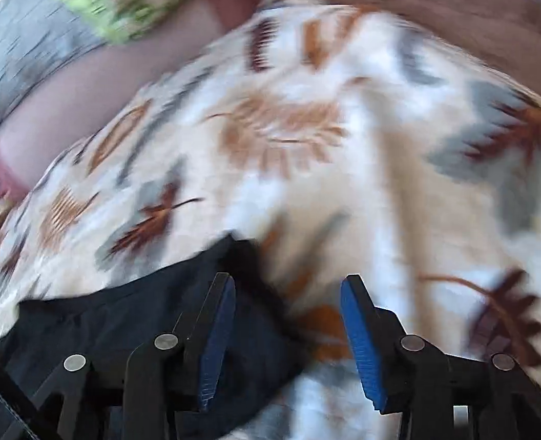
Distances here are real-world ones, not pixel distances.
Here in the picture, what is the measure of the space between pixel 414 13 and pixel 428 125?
0.248 m

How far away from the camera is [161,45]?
544mm

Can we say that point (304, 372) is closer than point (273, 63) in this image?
Yes

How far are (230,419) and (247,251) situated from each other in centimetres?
11.5

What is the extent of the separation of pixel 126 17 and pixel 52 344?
52.6cm

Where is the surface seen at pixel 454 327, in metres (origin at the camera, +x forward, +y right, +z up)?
(0.139, 0.096, -0.058)

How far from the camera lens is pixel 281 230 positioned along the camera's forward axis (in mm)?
224

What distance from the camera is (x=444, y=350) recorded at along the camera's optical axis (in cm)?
13.6

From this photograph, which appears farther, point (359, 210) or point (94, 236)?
point (94, 236)

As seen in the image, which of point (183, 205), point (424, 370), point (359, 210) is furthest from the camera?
point (183, 205)

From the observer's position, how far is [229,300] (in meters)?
0.109

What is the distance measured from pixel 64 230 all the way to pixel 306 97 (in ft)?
1.242

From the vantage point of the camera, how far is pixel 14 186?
0.617 meters

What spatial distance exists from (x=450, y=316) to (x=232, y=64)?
1.410 ft

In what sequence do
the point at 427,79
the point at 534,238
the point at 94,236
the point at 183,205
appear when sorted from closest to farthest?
the point at 534,238, the point at 427,79, the point at 183,205, the point at 94,236

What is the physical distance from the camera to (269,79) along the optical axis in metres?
0.356

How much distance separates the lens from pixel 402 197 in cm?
18.9

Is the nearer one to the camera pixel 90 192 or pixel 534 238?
pixel 534 238

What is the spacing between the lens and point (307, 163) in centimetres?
25.2

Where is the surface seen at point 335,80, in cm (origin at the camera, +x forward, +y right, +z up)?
(29.6, 6.7, 14.2)

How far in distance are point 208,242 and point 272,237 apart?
0.190ft

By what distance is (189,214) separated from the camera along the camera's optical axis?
0.923 ft

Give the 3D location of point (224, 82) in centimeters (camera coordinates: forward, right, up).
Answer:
(39.5, -6.5, 18.5)
